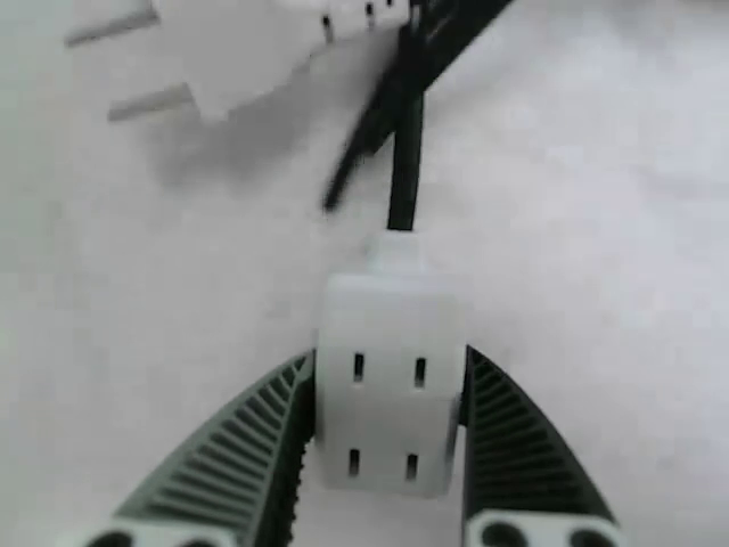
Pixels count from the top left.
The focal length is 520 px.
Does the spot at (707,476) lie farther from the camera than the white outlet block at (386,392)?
yes
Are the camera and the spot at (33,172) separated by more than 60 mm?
yes
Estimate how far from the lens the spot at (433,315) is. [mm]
It's roughly 99 mm from the lens.
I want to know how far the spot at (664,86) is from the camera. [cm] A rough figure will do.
11 cm, roughly.
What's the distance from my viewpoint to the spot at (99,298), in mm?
About 136 mm from the camera.
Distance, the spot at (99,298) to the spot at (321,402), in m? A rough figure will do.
Estimated: 0.07 m.
